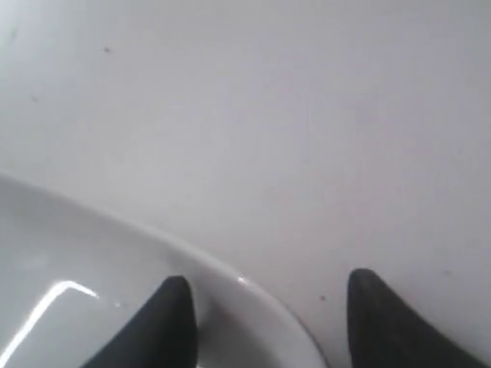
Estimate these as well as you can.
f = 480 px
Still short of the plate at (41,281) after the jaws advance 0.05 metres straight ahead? no
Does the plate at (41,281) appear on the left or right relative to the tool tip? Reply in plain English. Left, judging by the image.
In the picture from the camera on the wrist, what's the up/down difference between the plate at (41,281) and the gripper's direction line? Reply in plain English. Target offset 0.004 metres up.
